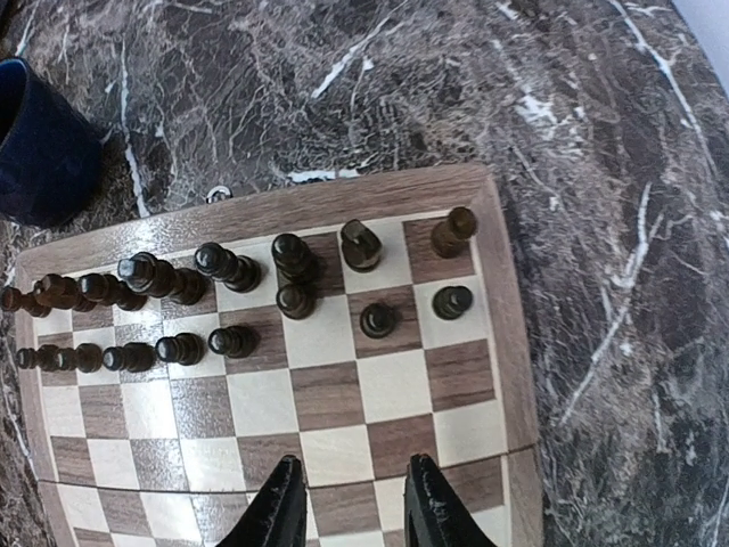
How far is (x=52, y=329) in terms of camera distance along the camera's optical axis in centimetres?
17.6

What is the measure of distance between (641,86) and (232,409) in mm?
353

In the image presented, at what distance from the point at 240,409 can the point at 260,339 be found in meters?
0.035

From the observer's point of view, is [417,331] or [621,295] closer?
[417,331]

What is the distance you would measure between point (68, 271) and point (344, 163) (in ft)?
0.560

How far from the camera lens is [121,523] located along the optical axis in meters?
0.160

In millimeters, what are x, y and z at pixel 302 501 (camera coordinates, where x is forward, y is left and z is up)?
(89, 13, -59)

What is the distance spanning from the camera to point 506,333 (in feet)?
0.568

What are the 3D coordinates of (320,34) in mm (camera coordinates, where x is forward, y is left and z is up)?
(228, 22, 161)

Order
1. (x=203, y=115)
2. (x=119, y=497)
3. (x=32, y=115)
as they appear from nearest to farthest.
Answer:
(x=32, y=115) → (x=119, y=497) → (x=203, y=115)

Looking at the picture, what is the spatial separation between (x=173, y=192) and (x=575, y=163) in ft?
0.813

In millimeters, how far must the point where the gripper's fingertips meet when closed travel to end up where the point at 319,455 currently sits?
81

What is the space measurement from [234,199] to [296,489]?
14.2 centimetres

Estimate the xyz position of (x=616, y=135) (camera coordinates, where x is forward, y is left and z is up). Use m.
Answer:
(0.215, -0.180, 0.096)

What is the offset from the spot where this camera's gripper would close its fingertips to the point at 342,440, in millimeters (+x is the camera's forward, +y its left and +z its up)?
(74, 6, -23)

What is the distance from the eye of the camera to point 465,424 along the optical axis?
0.548 feet

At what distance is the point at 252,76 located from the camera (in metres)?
0.224

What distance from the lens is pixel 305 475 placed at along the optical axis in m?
0.165

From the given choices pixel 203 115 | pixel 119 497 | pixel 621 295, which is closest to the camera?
pixel 119 497

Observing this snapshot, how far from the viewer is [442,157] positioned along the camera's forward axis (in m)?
0.213

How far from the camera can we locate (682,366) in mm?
192

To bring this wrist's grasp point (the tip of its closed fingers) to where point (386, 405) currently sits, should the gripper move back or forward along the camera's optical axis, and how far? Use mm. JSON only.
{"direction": "forward", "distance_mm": 76}

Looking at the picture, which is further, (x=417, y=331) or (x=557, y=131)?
(x=557, y=131)

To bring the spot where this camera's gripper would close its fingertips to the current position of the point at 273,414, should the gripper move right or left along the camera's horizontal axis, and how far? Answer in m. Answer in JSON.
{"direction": "left", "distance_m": 0.037}

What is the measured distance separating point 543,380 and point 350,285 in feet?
0.396

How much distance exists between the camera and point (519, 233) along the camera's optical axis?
0.676 feet
